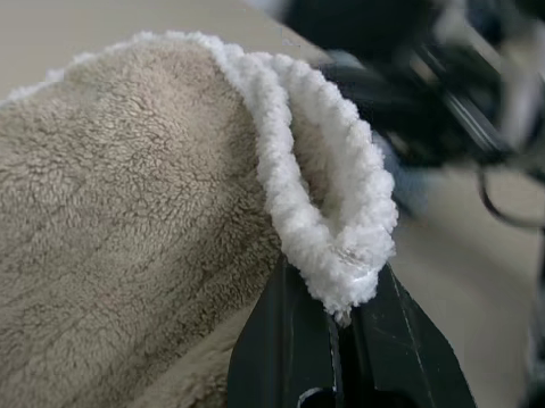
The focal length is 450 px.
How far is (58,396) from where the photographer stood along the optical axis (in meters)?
0.086

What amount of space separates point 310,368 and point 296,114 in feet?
0.197

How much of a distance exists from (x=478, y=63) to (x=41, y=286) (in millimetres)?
196

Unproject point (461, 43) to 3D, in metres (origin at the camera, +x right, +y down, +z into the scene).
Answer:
(0.087, -0.074, 0.204)

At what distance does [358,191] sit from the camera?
0.078 meters

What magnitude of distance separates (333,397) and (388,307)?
16 millimetres

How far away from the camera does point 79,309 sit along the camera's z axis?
92mm

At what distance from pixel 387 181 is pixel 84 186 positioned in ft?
0.209

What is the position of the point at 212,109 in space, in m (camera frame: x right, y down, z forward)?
(-0.014, -0.023, 0.109)

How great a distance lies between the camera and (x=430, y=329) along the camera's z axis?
6.6cm

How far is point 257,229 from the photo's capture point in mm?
100

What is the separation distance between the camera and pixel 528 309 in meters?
0.339

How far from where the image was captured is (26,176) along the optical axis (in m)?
0.096

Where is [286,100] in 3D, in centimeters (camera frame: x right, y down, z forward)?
(0.3, -2.4, 10.4)

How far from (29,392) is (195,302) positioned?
35 millimetres

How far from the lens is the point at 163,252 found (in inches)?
3.80

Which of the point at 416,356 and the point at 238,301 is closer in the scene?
the point at 416,356

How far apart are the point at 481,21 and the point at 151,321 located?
0.623ft

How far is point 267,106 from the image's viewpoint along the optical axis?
0.335ft

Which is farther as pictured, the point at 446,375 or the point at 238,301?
the point at 238,301

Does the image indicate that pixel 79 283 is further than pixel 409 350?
Yes
